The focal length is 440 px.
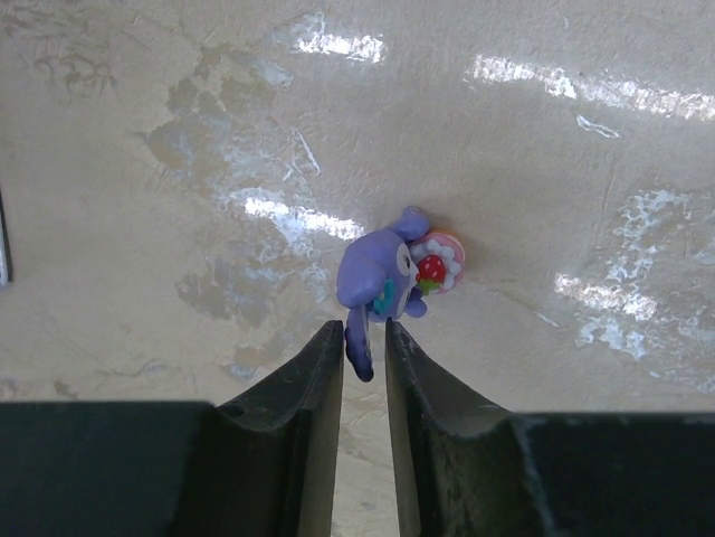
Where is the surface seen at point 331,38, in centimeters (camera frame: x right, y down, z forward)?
(-1.5, -10.3, 19.0)

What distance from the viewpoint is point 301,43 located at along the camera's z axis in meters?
0.194

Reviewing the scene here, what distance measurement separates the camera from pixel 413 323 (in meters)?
0.224

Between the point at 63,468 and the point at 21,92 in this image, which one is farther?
the point at 21,92

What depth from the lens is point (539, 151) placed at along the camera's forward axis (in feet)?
0.594

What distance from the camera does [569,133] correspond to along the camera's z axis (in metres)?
0.176

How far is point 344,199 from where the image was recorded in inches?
8.36

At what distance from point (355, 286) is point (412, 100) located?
90 mm

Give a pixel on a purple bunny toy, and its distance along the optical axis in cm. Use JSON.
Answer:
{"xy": [374, 274], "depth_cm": 15.3}

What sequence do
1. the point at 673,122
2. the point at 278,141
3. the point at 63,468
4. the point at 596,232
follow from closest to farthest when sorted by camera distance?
1. the point at 63,468
2. the point at 673,122
3. the point at 596,232
4. the point at 278,141

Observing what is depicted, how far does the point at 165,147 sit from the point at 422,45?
0.141 metres

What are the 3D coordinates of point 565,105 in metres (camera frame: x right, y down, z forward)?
(0.079, -0.067, 0.173)

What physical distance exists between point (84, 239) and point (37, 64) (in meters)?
0.098

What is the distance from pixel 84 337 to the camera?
0.298m

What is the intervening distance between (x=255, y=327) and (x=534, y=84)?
0.186 meters

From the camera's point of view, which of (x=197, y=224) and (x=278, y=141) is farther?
(x=197, y=224)

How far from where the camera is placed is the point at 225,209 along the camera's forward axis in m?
0.233

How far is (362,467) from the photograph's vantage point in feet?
0.871
